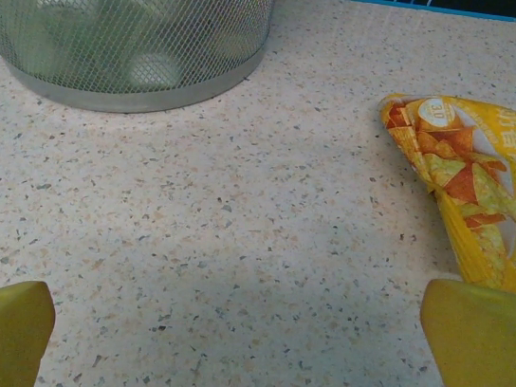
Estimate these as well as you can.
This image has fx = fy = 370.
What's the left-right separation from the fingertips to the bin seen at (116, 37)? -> Looks like 0.063 meters to the left.
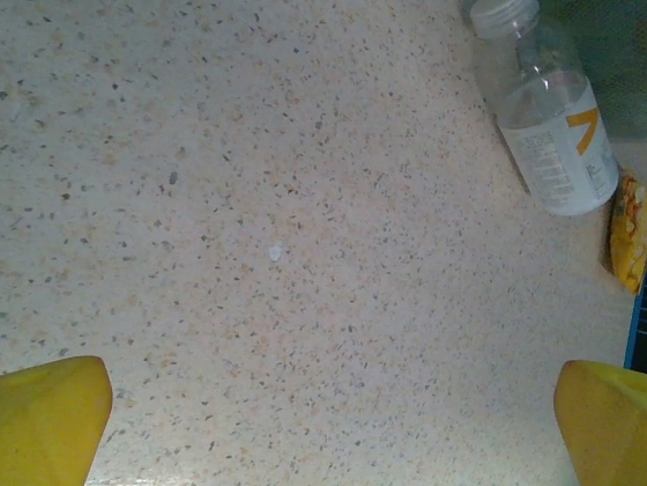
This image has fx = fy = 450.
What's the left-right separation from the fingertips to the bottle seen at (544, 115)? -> Looks like 0.148 meters to the right.
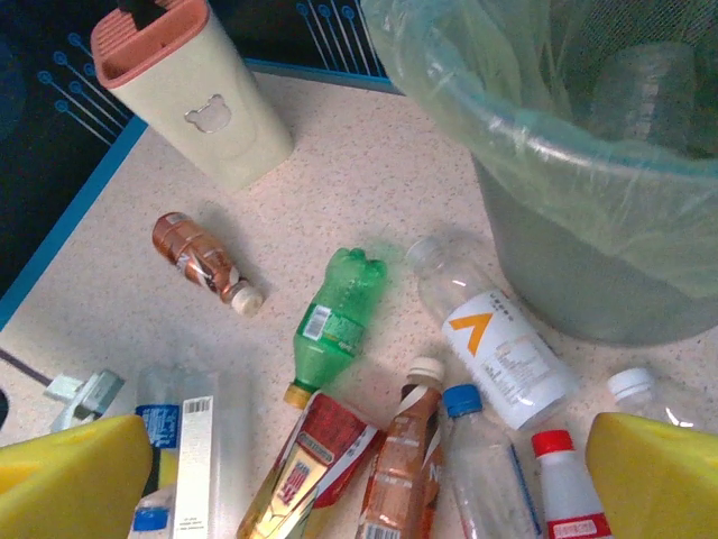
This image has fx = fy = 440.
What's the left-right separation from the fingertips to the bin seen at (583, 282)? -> Looks like 0.134 meters to the right.
